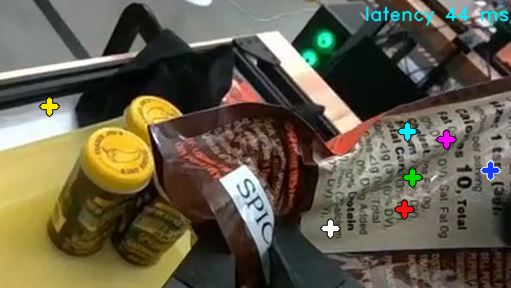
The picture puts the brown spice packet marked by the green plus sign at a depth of 4.5 in.
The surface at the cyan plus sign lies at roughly 4.6 in from the camera.
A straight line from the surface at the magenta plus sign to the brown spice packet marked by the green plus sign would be 0.5 in long.
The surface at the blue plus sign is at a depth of 4.4 in.
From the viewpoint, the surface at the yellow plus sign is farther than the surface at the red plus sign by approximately 12.2 in.
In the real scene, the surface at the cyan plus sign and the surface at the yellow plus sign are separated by 15.3 in, point to point.
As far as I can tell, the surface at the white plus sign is 4.5 in from the camera.
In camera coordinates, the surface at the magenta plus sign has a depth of 4.4 in.
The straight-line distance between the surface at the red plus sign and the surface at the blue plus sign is 0.8 in.
